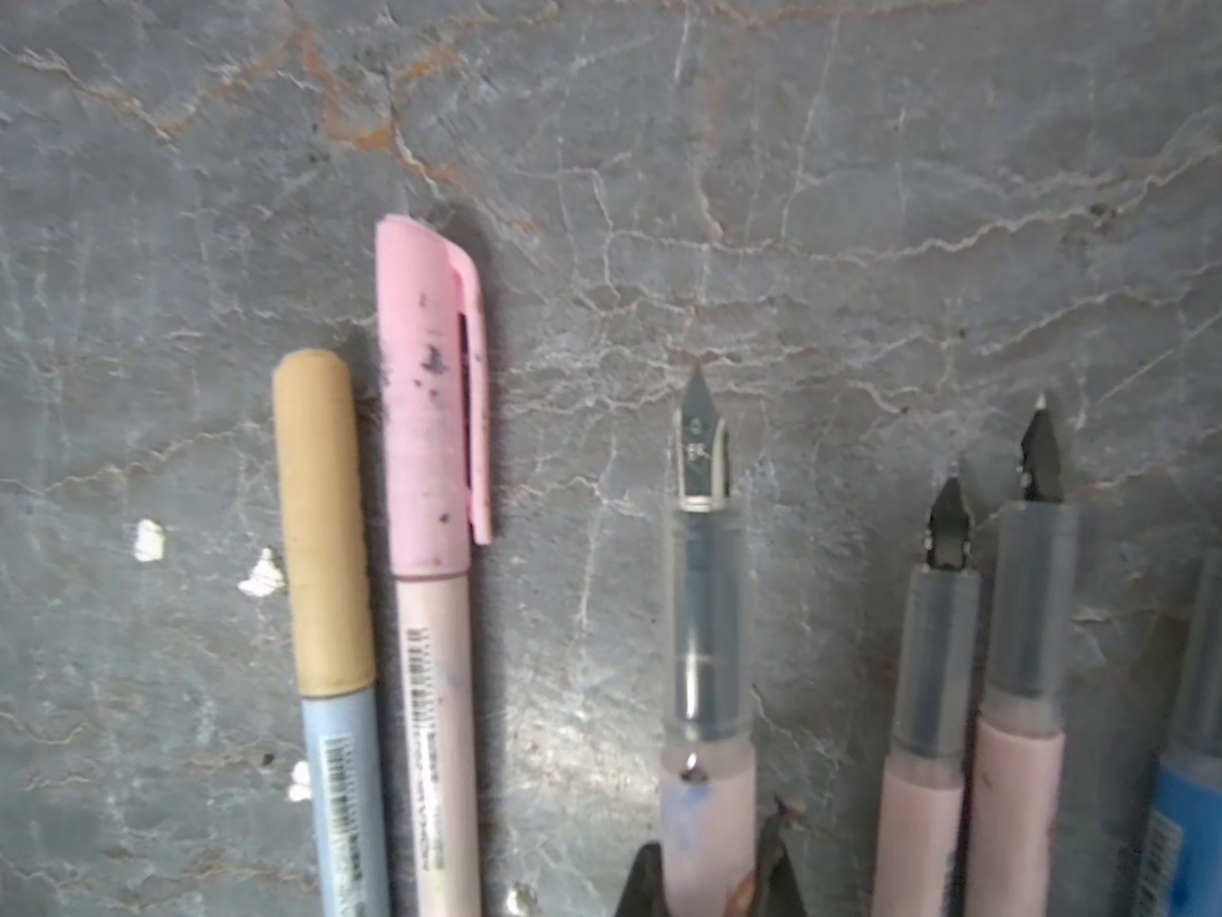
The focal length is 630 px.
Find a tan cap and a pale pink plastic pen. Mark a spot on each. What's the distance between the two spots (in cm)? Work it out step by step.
Tan cap: pixel (311, 386), depth ≈ 11.1 cm
Pale pink plastic pen: pixel (922, 768), depth ≈ 9.5 cm
Gap across the image ≈ 11.7 cm
Depth gap = 11.1 - 9.5 = 1.6 cm
Straight-line distance = √(gap across the image² + depth gap²) = √(11.7² + 1.6²) = 11.8 cm
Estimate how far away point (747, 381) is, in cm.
10.7
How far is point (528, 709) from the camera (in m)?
0.118
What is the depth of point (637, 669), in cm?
11.4
